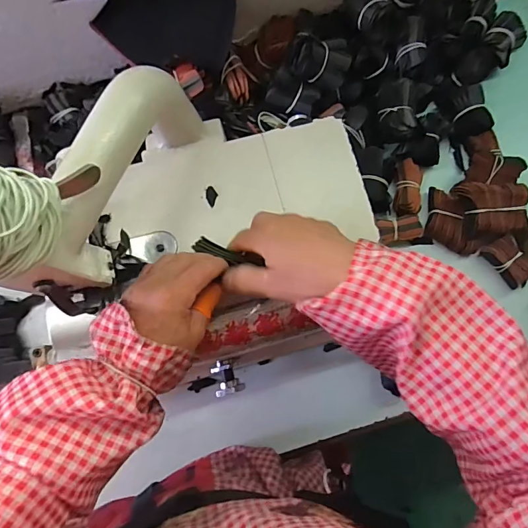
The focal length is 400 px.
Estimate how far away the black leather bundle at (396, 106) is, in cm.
53.5
